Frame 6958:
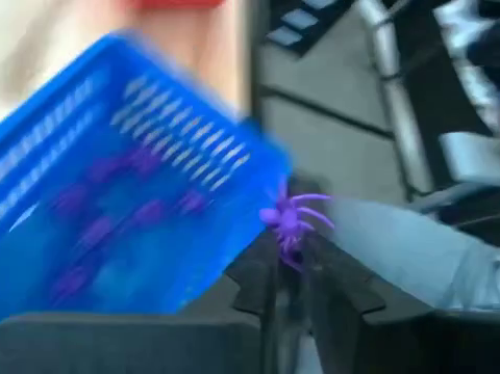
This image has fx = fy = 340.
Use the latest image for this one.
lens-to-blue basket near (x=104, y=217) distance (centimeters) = 18.2
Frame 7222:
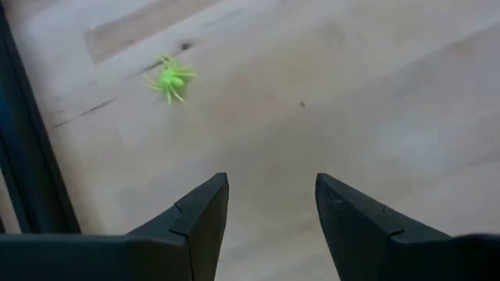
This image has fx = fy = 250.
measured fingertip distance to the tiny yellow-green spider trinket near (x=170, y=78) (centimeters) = 10.4
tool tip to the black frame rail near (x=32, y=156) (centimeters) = 16.9
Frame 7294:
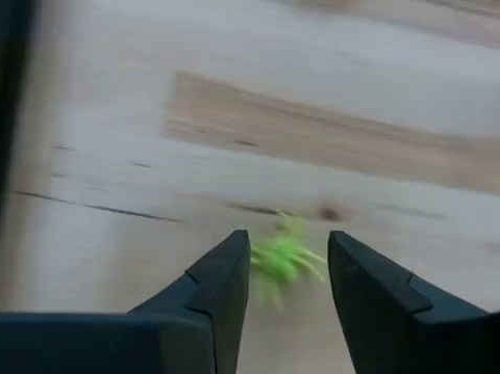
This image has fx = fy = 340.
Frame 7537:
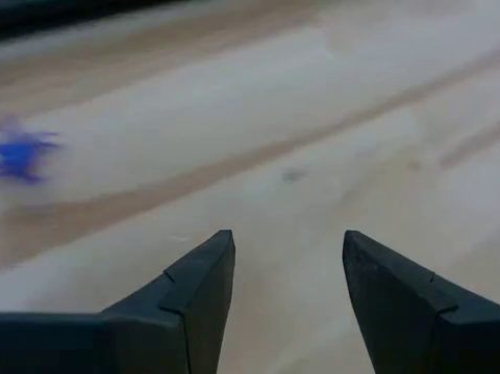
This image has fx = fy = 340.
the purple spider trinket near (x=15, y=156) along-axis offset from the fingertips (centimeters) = 3.9
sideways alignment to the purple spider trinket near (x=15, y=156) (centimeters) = left: 11.3
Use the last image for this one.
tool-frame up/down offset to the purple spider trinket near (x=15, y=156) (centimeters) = up: 2.1
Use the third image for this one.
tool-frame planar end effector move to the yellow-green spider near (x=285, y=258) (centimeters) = left: 0.2, down: 1.2
